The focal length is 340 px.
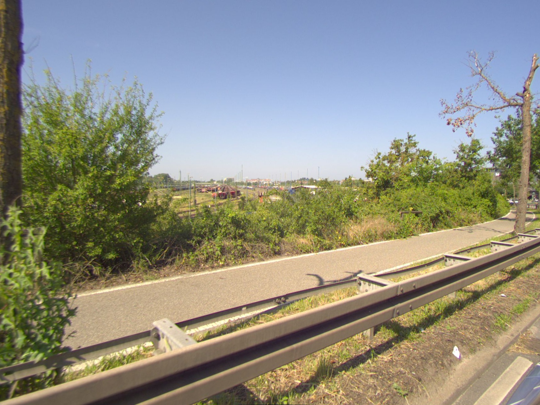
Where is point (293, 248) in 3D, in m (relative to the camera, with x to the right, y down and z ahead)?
(0.53, 0.99, 7.41)

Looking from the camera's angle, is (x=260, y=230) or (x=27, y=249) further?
(x=260, y=230)

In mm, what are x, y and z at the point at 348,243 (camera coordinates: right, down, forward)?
(2050, 1038, 8675)

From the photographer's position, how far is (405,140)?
92.9ft

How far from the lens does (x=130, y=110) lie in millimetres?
5493

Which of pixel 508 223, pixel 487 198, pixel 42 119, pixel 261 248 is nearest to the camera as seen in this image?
pixel 42 119

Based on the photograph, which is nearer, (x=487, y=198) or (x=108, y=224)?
(x=108, y=224)

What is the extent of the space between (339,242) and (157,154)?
4.79 m

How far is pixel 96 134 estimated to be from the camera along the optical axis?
4858 mm

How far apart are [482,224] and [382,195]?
4.99 m

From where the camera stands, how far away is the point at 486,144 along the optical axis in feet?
96.9

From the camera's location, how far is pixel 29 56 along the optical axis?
182 centimetres

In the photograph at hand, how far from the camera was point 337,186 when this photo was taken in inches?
450

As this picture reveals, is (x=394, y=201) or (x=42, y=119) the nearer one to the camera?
(x=42, y=119)

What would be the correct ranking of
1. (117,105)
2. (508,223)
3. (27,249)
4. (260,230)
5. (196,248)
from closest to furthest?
1. (27,249)
2. (117,105)
3. (196,248)
4. (260,230)
5. (508,223)

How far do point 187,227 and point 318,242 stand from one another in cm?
320

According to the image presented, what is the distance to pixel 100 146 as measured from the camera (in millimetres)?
4796

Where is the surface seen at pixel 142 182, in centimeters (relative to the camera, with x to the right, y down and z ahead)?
(-204, -32, 545)

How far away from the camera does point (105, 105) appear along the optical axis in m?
5.32

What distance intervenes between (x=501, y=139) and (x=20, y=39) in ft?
69.4

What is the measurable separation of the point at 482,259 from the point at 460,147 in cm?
2751

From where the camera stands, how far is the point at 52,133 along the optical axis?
4664mm

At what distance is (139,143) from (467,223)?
15.2 meters
